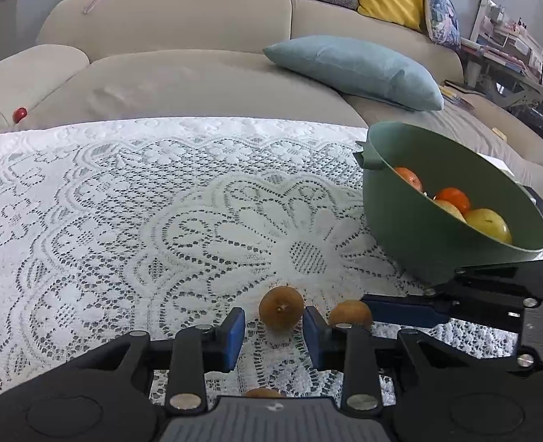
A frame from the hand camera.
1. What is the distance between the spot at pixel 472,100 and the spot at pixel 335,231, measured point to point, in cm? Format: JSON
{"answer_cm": 127.2}
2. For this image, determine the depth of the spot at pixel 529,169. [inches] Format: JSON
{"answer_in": 30.3}
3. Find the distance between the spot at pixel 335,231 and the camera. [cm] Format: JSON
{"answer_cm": 25.9}
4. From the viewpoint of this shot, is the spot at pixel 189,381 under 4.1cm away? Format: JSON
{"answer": false}
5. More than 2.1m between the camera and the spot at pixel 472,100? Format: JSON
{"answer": false}
